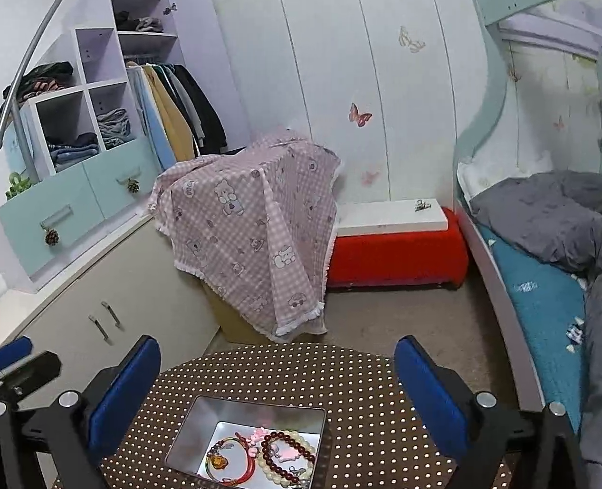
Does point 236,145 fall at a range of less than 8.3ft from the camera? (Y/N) Y.
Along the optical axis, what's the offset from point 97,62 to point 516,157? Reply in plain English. Point 516,157 is 1.2ft farther back.
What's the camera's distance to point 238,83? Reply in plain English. Roughly 4.7ft.
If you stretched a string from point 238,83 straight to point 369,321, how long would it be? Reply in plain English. Estimated: 4.7ft.
